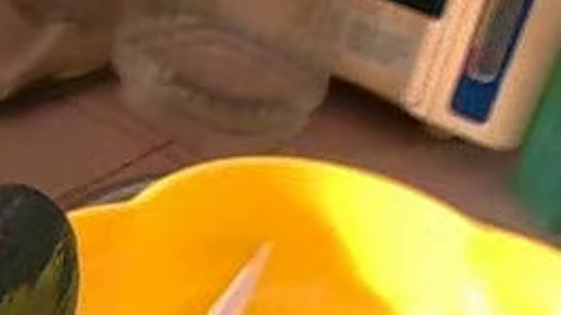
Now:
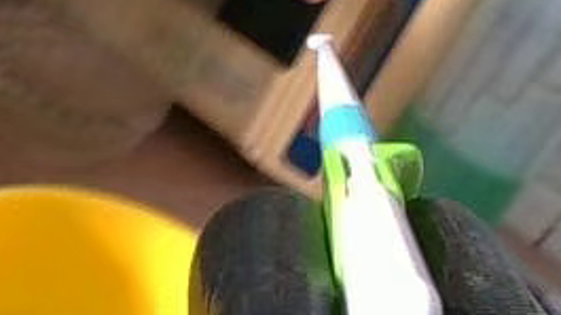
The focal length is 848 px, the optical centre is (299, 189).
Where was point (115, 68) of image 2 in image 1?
[272, 50]
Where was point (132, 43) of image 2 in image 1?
[284, 22]
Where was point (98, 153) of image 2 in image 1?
[271, 137]
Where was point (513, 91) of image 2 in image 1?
out of view
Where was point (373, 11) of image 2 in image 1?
out of view
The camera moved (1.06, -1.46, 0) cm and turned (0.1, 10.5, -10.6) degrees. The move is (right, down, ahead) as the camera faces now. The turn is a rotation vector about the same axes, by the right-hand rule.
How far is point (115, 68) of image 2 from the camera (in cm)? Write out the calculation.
Match in image 1: (272, 50)
Lens distortion: small
Without the rotation = (272, 50) rotated by (-0.1, -10.5, 10.6) degrees = (141, 32)
Shift in y = 32 - 68 = -36 px
Pixels from centre = 32 - 189 = -157 px
Depth = (focal length * move down - pixels from centre * move ahead) / shift = (848 * (-1.46) - (-157) * 0) / (-36) = (-1238.08 - 0) / (-36) = -1238.08 / (-36) = 34.4 cm
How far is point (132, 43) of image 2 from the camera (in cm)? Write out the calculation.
Match in image 1: (284, 22)
Lens distortion: small
Without the rotation = (284, 22) rotated by (-0.1, -10.5, 10.6) degrees = (159, 6)
Shift in y = 6 - 43 = -37 px
Pixels from centre = 6 - 189 = -183 px
Depth = (focal length * move down - pixels from centre * move ahead) / shift = (848 * (-1.46) - (-183) * 0) / (-37) = (-1238.08 - 0) / (-37) = -1238.08 / (-37) = 33.5 cm
